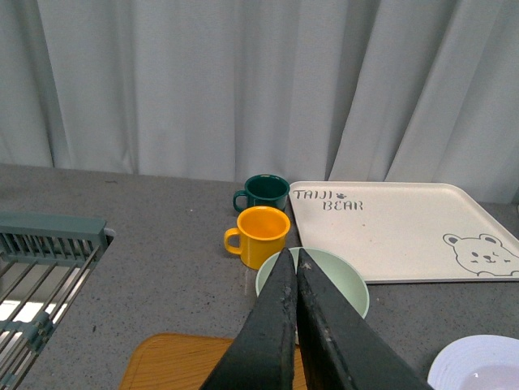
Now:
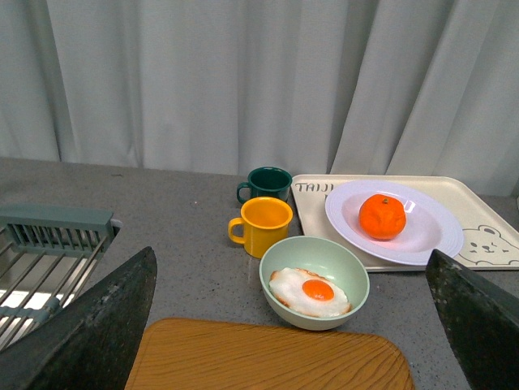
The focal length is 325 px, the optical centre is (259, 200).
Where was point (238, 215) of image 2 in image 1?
[235, 225]
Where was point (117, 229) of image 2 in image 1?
[110, 238]
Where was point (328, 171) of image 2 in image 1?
[326, 178]
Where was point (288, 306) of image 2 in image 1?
hidden
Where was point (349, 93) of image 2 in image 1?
[348, 99]
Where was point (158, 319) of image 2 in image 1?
[151, 335]
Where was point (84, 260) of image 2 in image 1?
[77, 269]
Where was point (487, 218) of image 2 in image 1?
[488, 227]
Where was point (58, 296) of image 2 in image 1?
[50, 307]
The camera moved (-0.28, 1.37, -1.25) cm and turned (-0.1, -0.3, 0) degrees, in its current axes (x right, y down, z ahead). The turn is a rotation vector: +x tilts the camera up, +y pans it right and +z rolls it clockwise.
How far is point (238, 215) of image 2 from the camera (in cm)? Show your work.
In image 1: (235, 225)
Lens distortion: small
Corrected for the turn = (235, 225) rotated by (0.1, 0.3, 0) degrees = (237, 224)
Parallax in y = 224 - 215 = 9 px, too small to triangulate
Estimated depth: about 59.3 cm
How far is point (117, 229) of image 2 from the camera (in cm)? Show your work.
In image 1: (110, 238)
Lens distortion: small
Corrected for the turn = (110, 238) rotated by (0.1, 0.3, 0) degrees = (112, 237)
Parallax in y = 237 - 229 = 8 px, too small to triangulate
Estimated depth: about 57.2 cm
